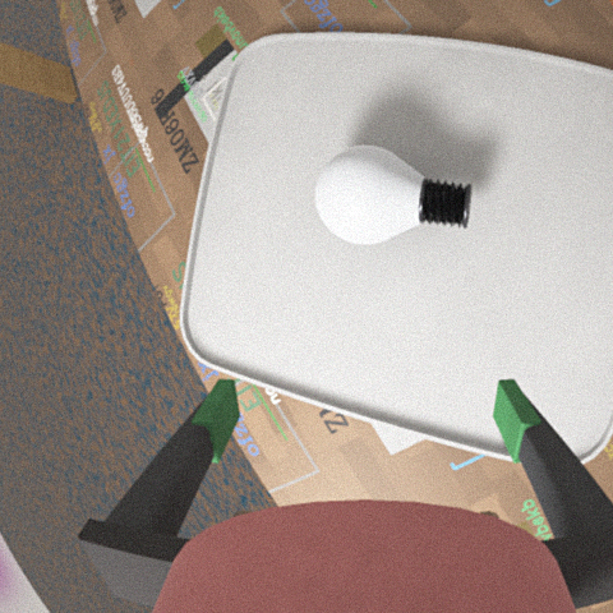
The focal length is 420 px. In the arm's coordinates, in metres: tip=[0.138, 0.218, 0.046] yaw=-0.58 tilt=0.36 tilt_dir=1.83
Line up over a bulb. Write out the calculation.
Bulb: pixel (383, 197)
Going straight down, the gripper lands at: (426, 335)
Offset right in the image ≈ -0.015 m
Offset up in the image ≈ 0.078 m
Image right, in the arm's axes = (cos(yaw), sin(yaw)) = (cos(-0.58), sin(-0.58)) = (0.836, -0.548)
Image up, in the arm's axes = (-sin(yaw), cos(yaw)) = (0.548, 0.836)
Move = offset right × image right + offset up × image up = -0.015 × (0.836, -0.548) + 0.078 × (0.548, 0.836) = (0.030, 0.073) m
Goal = tip + move = (0.138, 0.218) + (0.030, 0.073) = (0.168, 0.291) m
Distance to move = √(0.030² + 0.073²) = 0.079 m
Lined up to begin with (within 0.02 m)? 0.079 ≥ 0.02, so no
